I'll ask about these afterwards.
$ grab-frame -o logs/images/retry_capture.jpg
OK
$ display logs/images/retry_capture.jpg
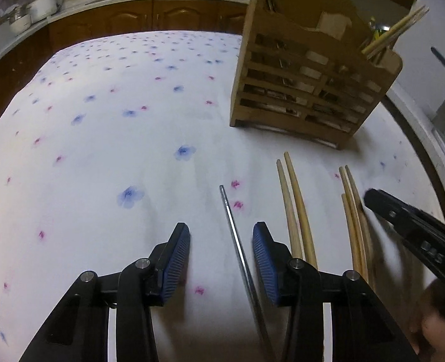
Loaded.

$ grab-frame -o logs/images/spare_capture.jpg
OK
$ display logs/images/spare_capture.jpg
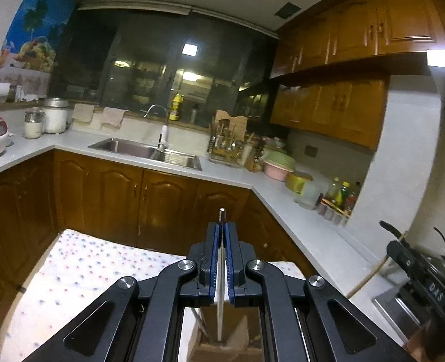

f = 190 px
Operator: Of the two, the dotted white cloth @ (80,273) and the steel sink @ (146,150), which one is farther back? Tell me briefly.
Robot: Probably the steel sink.
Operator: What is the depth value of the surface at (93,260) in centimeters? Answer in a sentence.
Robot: Its depth is about 39.4 centimeters.
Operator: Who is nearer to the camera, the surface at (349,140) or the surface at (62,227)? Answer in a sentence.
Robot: It looks like the surface at (349,140) is nearer.
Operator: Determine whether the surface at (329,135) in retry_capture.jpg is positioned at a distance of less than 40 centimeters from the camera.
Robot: yes
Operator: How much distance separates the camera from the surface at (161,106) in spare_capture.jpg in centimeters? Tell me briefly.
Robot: 149.4 centimeters, roughly.
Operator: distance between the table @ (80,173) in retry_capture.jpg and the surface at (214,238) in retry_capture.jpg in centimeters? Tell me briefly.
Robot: Looks like 12.1 centimeters.
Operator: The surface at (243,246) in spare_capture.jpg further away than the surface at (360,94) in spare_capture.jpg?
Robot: no
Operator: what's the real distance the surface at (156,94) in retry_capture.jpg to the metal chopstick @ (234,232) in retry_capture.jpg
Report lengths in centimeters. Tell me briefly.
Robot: Around 16.8 centimeters.
